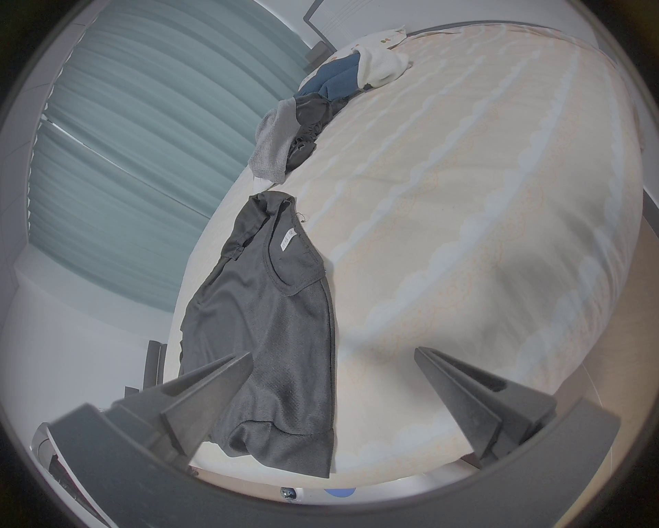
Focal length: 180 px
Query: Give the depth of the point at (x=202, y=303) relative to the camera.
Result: 406 mm
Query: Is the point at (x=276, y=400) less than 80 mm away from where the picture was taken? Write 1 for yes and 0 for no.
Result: 0
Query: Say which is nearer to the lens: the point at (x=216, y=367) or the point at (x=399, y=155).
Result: the point at (x=216, y=367)
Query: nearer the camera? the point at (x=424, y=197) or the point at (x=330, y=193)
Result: the point at (x=424, y=197)
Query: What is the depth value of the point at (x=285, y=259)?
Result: 223 mm
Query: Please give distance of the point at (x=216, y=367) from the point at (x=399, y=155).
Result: 230 mm
